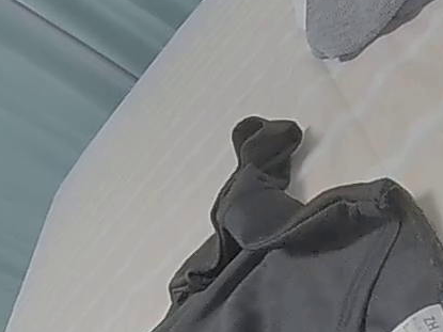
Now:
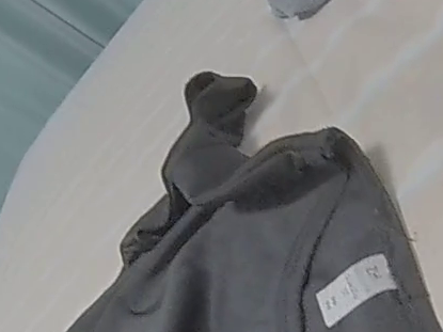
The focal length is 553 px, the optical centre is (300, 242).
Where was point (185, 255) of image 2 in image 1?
[237, 298]
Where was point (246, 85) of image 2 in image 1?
[291, 129]
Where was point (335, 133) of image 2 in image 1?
[389, 185]
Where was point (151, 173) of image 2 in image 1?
[196, 213]
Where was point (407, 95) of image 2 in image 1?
out of view
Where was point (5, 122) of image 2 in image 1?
[39, 153]
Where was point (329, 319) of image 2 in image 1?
out of view
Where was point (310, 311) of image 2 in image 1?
out of view
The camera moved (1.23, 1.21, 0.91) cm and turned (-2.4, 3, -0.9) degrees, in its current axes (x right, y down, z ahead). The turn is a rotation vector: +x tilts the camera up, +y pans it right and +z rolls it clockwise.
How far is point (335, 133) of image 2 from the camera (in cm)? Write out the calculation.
In image 1: (389, 185)
Lens distortion: small
Without the rotation = (389, 185) rotated by (2.4, -3, 0.9) degrees = (361, 163)
Parallax in y = 163 - 133 = 30 px
Pixels from centre = 163 - 242 = -79 px
Depth = (focal length * move down - pixels from centre * move ahead) / parallax = (553 * 1.21 - (-79) * 0.91) / 30 = (669.13 - (-71.89)) / 30 = 741.02 / 30 = 24.7 cm
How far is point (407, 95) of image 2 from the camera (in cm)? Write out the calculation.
In image 1: out of view, so can't triangulate
Estimated depth: about 26.4 cm
